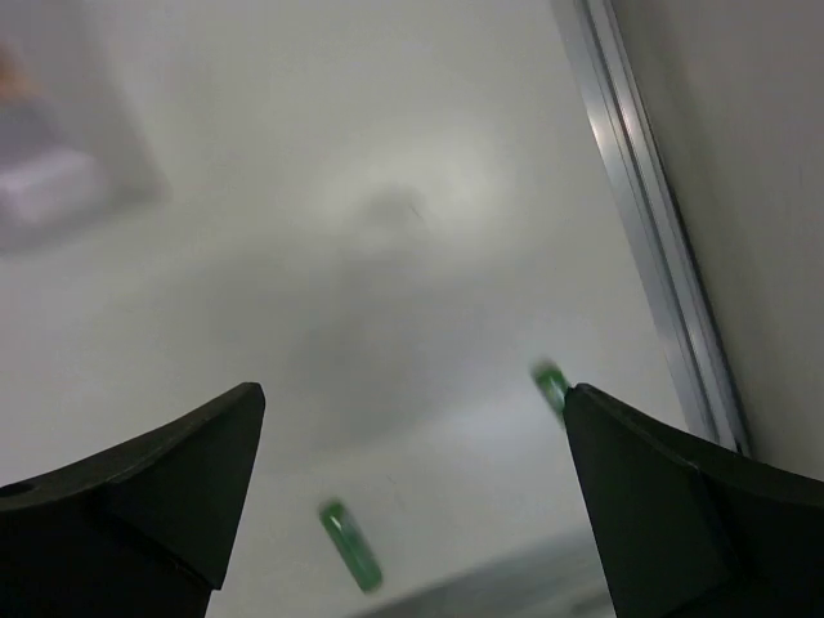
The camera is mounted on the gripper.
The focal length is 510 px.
Input: How far is the green tube located at (339, 522) laterally from where the fingertips are? [millimeters]
Output: left by 57mm
Input: What is the remaining forward travel for the fingers to reach the green tube located at (339, 522)? [millimeters]
Output: around 47mm
